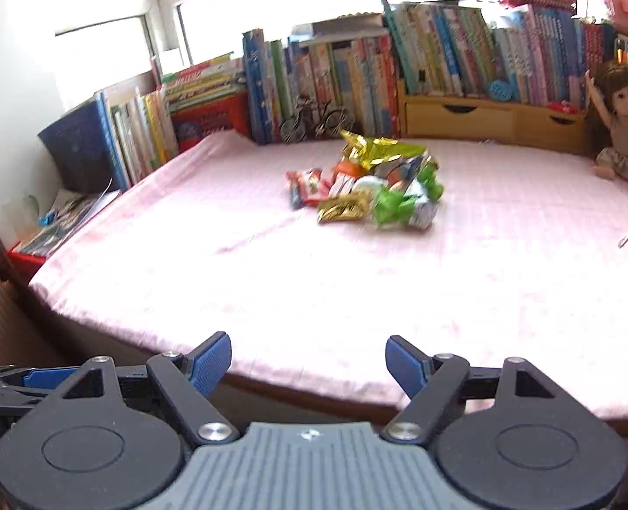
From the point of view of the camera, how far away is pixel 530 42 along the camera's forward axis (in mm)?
445

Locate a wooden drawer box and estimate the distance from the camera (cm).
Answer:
[486,117], 56.3 cm

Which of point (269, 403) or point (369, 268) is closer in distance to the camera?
point (269, 403)

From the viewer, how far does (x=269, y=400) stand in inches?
10.19

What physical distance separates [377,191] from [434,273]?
12.5cm

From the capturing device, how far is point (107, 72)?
710 mm

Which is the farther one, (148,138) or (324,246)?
(148,138)

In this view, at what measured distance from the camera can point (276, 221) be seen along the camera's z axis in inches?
17.07

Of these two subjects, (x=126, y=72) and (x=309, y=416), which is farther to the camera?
(x=126, y=72)

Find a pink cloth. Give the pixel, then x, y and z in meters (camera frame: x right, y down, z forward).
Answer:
(271, 278), at (-0.044, 0.025, 0.343)

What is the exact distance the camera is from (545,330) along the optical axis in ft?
0.739

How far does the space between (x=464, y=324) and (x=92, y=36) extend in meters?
1.109

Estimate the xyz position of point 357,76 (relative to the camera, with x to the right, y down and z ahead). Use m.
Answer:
(0.096, -0.398, 0.646)

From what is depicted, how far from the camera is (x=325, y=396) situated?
0.228m

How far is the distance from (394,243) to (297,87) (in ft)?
1.707

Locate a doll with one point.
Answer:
(622, 125)

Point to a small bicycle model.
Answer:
(315, 121)

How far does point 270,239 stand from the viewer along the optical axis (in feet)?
1.320

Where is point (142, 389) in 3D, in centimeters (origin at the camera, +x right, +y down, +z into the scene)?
(-4.8, 3.8, 7.7)

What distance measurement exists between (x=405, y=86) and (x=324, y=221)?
0.433 metres

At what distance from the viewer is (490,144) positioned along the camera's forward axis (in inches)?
22.42
